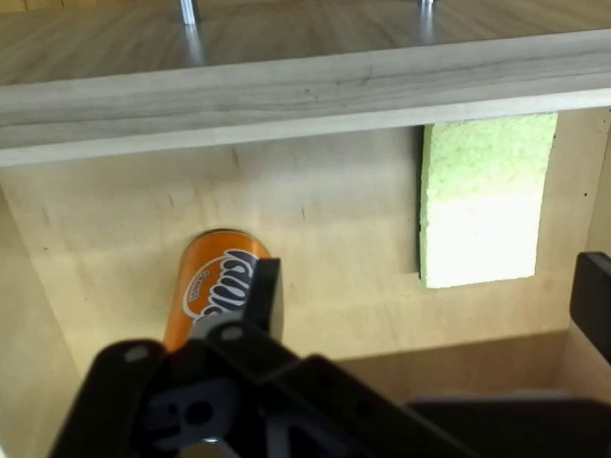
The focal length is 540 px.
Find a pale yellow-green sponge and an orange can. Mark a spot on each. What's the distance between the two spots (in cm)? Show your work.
Pale yellow-green sponge: at (484, 154), depth ≈ 28.9 cm
Orange can: at (224, 253), depth ≈ 29.5 cm
Gap in the image plane ≈ 15.0 cm
Depth gap = 29.5 − 28.9 = 0.6 cm
Distance = √(gap in the image plane² + depth gap²) = √(15.0² + 0.6²) = 15.0 cm
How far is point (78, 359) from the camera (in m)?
0.354
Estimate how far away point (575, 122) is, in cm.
30.8
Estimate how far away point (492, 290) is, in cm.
36.3
